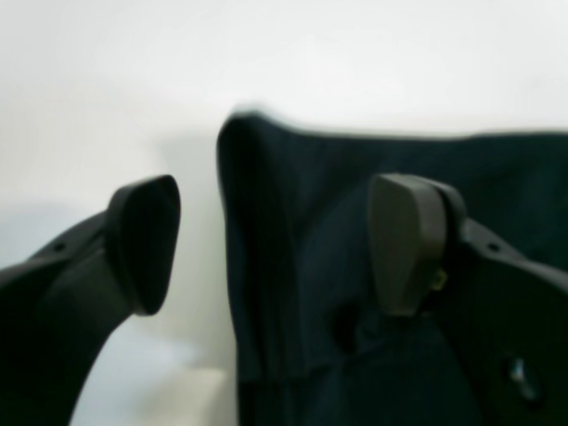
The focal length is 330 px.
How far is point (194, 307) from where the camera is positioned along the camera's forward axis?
0.170m

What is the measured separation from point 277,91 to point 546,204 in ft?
0.547

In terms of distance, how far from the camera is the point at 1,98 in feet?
0.632

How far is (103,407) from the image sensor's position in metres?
0.158

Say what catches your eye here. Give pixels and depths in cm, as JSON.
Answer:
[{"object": "T-shirt", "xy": [501, 176], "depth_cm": 16.8}]

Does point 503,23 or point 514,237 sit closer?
point 514,237

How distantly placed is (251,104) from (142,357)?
152 millimetres

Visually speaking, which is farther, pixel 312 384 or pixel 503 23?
pixel 503 23

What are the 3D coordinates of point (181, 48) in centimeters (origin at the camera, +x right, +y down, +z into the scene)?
(-6.5, -10.3, 20.6)

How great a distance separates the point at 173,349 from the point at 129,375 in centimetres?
2.4

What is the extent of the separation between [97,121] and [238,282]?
0.133 meters

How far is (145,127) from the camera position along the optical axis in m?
0.192

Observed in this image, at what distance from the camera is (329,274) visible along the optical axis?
0.145 m

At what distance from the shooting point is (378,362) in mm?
163

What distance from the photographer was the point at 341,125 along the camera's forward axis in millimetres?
197

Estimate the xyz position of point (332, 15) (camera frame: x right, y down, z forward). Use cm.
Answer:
(3.2, -13.1, 21.8)

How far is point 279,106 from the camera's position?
0.653 feet
